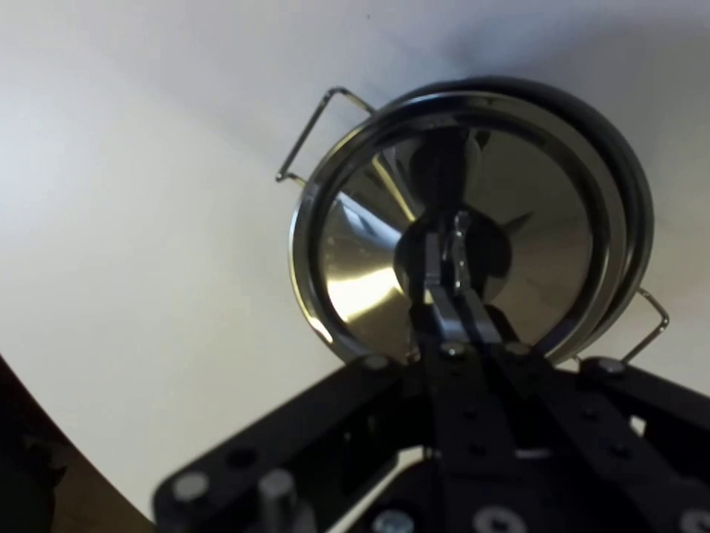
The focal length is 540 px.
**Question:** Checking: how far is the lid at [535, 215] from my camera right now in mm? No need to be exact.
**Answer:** 173 mm

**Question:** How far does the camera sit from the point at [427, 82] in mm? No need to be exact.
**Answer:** 186 mm

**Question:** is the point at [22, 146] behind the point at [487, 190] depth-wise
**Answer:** yes

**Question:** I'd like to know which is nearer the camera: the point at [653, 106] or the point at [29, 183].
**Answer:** the point at [653, 106]

